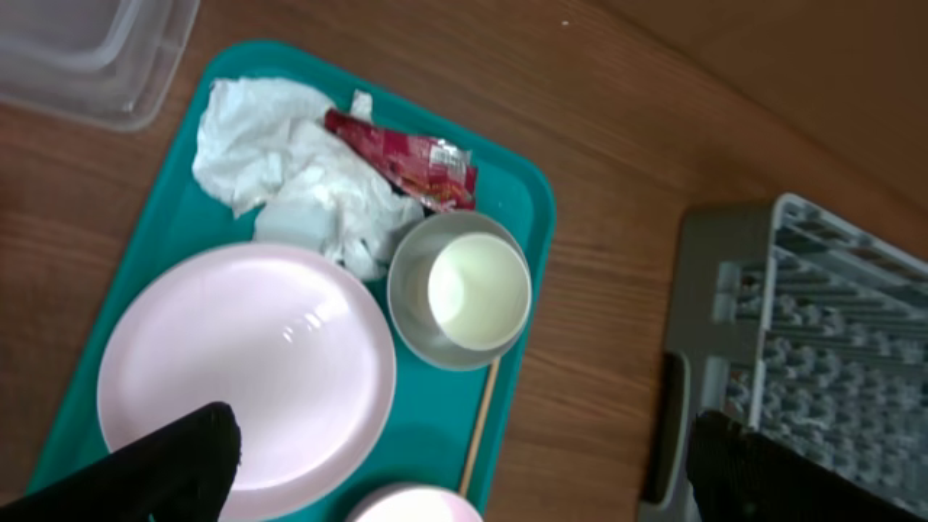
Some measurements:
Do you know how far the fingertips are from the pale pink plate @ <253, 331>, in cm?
28.2 centimetres
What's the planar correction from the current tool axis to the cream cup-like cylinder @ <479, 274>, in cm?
right: 1.0 centimetres / down: 8.1 centimetres
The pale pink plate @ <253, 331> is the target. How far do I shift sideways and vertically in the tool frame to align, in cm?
left: 15.0 centimetres / down: 11.9 centimetres
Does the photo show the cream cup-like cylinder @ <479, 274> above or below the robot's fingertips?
above
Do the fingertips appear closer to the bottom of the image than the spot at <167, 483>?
no
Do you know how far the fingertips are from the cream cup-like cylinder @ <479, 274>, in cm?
23.7 centimetres
